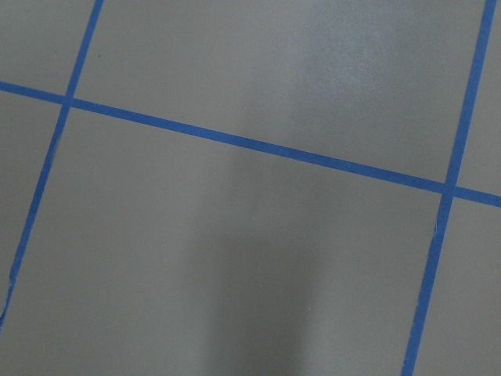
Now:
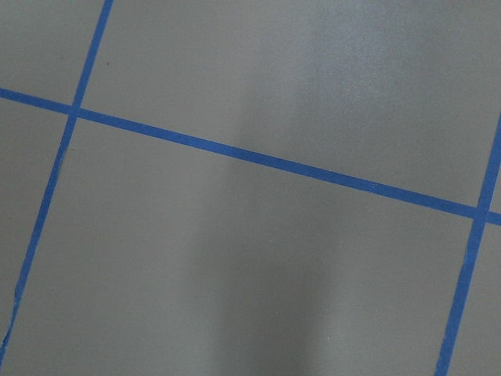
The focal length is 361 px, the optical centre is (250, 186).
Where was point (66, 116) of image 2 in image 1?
[59, 105]
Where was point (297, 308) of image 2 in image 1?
[281, 281]
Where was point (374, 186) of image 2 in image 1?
[351, 165]
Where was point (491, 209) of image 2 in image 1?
[458, 184]
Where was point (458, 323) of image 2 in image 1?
[430, 291]
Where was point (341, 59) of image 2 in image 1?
[319, 49]
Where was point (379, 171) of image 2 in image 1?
[355, 152]
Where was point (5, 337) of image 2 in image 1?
[0, 318]
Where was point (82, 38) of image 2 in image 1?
[75, 32]
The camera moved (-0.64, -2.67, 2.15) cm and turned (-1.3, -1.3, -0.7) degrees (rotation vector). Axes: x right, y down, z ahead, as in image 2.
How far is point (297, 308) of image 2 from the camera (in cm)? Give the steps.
Same point in image 1: (281, 281)
Lens distortion: small
Without the rotation = (281, 281) rotated by (1.3, 1.3, 0.7) degrees = (288, 273)
Parallax in y = 273 − 308 = -35 px
Pixels from centre = 273 − 186 = 87 px
Depth = (focal length × move down − pixels from centre × move ahead) / parallax = (361 × (-2.67) − 87 × 2.15) / (-35) = (-963.87 − 187.05) / (-35) = -1150.92 / (-35) = 32.9 cm
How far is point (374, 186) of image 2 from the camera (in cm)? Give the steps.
Same point in image 1: (351, 165)
Lens distortion: small
Without the rotation = (351, 165) rotated by (1.3, 1.3, 0.7) degrees = (360, 158)
Parallax in y = 158 − 186 = -28 px
Pixels from centre = 158 − 186 = -28 px
Depth = (focal length × move down − pixels from centre × move ahead) / parallax = (361 × (-2.67) − (-28) × 2.15) / (-28) = (-963.87 − (-60.2)) / (-28) = -903.67 / (-28) = 32.3 cm
